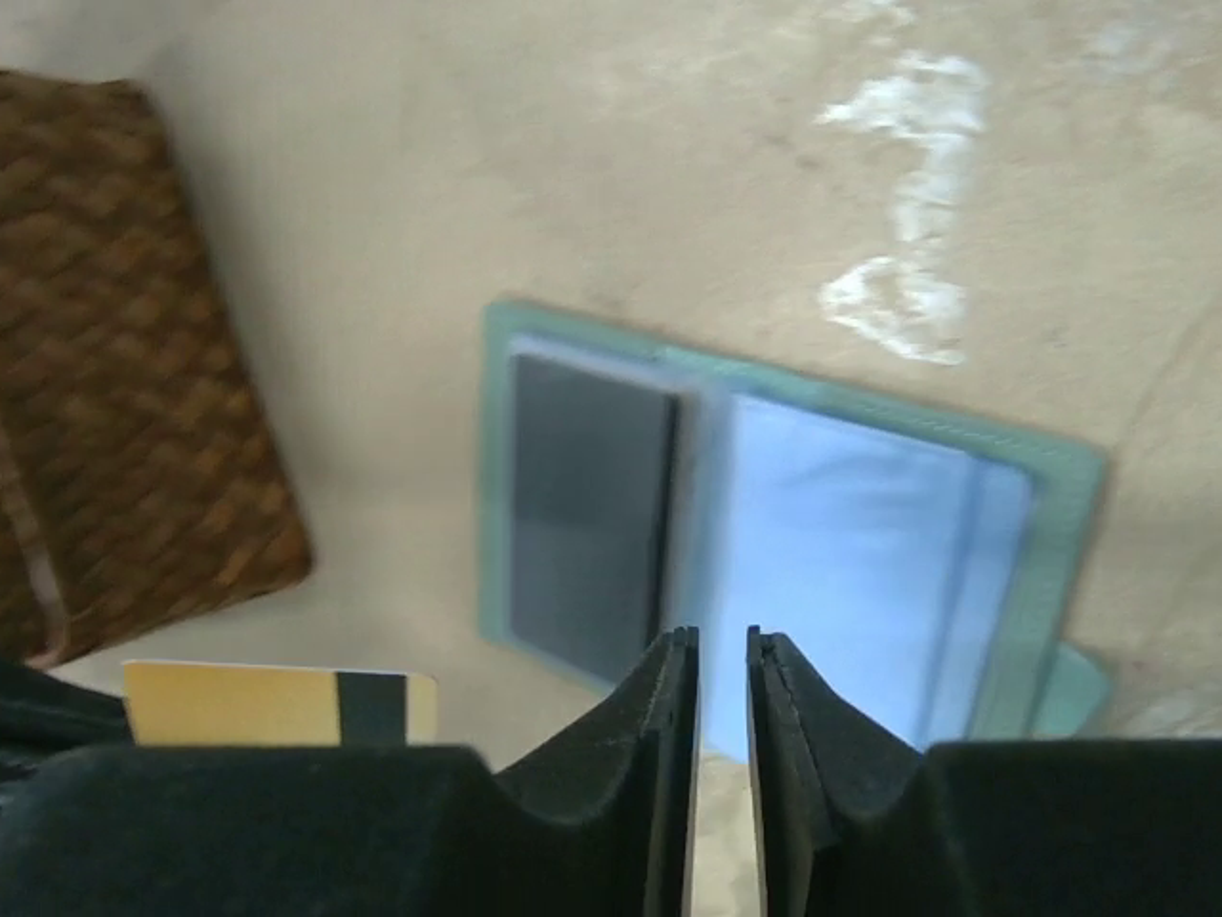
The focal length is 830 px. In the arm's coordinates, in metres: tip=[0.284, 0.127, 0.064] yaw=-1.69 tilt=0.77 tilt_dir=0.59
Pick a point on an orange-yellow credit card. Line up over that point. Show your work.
Orange-yellow credit card: pixel (193, 702)
Where the gripper would land: (845, 589)
Offset right in the picture ~ -0.085 m
Offset up in the picture ~ -0.008 m
Picture right, in the arm's axes = (cos(yaw), sin(yaw)) = (cos(-1.69), sin(-1.69)) = (-0.119, -0.993)
Picture up, in the arm's axes = (-sin(yaw), cos(yaw)) = (0.993, -0.119)
Move = offset right * picture right + offset up * picture up = -0.085 * (-0.119, -0.993) + (-0.008) * (0.993, -0.119) = (0.002, 0.085) m
Target = tip + move = (0.284, 0.127) + (0.002, 0.085) = (0.286, 0.212) m
Distance to move = sqrt(0.002**2 + 0.085**2) = 0.085 m
Lined up before the move (within 0.02 m)? 0.085 >= 0.02, so no
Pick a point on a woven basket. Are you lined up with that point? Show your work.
Woven basket: pixel (104, 511)
Where the gripper would land: (845, 589)
Offset right in the picture ~ -0.219 m
Offset up in the picture ~ 0.004 m
Picture right, in the arm's axes = (cos(yaw), sin(yaw)) = (cos(-1.69), sin(-1.69)) = (-0.119, -0.993)
Picture up, in the arm's axes = (-sin(yaw), cos(yaw)) = (0.993, -0.119)
Move = offset right * picture right + offset up * picture up = -0.219 * (-0.119, -0.993) + 0.004 * (0.993, -0.119) = (0.030, 0.217) m
Target = tip + move = (0.284, 0.127) + (0.030, 0.217) = (0.314, 0.344) m
Distance to move = sqrt(0.030**2 + 0.217**2) = 0.219 m
Lined up (within 0.02 m)? 0.219 >= 0.02, so no
